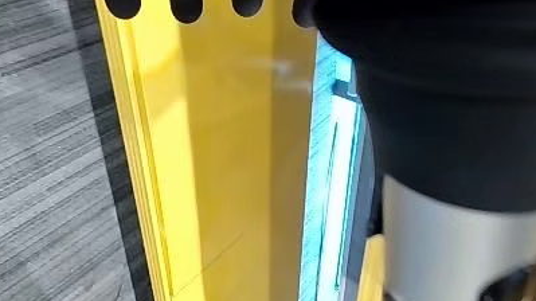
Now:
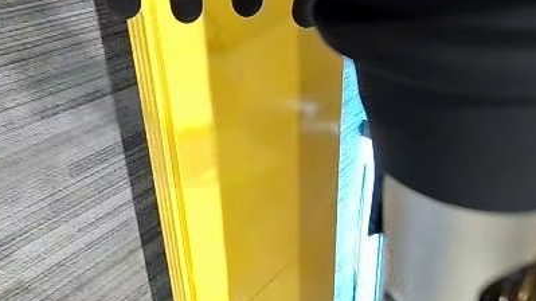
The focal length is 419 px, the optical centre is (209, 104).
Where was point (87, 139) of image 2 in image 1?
[53, 96]
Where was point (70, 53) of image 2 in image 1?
[30, 5]
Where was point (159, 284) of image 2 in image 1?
[132, 240]
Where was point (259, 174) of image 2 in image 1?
[231, 131]
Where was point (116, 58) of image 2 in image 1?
[81, 12]
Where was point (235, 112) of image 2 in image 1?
[207, 68]
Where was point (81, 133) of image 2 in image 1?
[46, 91]
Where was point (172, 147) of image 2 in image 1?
[141, 104]
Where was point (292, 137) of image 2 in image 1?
[264, 94]
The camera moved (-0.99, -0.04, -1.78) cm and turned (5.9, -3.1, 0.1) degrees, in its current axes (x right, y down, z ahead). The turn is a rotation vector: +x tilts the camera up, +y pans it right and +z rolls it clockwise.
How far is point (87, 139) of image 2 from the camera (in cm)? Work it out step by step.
Match in image 1: (53, 96)
Lens distortion: small
Without the rotation = (53, 96) rotated by (-5.9, 3.1, -0.1) degrees = (78, 139)
Shift in x = 78 - 87 = -9 px, too small to triangulate
Estimated depth ≈ 69.0 cm
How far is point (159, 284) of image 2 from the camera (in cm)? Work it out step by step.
Match in image 1: (132, 240)
Lens distortion: small
Without the rotation = (132, 240) rotated by (-5.9, 3.1, -0.1) degrees = (153, 288)
Shift in x = 153 - 159 = -6 px, too small to triangulate
Estimated depth ≈ 86.1 cm
